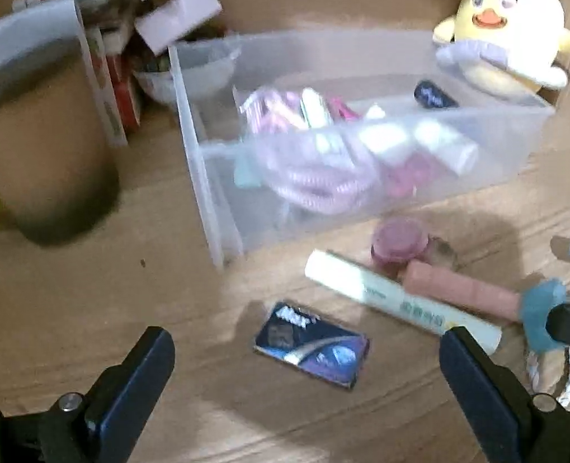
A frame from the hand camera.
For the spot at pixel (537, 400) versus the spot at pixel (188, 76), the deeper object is the spot at pixel (188, 76).
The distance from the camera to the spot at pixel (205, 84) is 26 cm.
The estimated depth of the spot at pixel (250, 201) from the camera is 16 cm.
